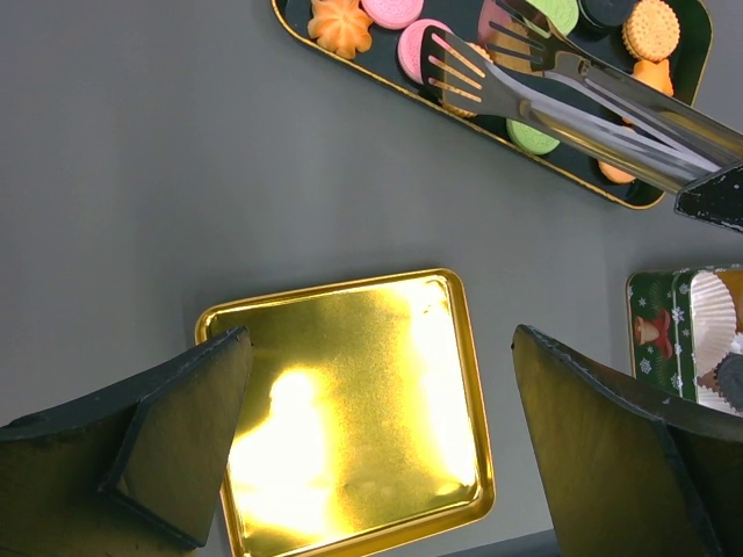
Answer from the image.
> If an object sitting exactly at the photo's centre swapped places with the orange cookie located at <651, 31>, which way would that object move, left or right?
A) left B) right
B) right
> Is the claim 'the orange cookie is not on the left side of the photo' correct?
A) no B) yes
B) yes
> If this photo were flipped top-to-bottom, on which side would the black tray located at <690, 74> appear, left or right?
A) right B) left
A) right
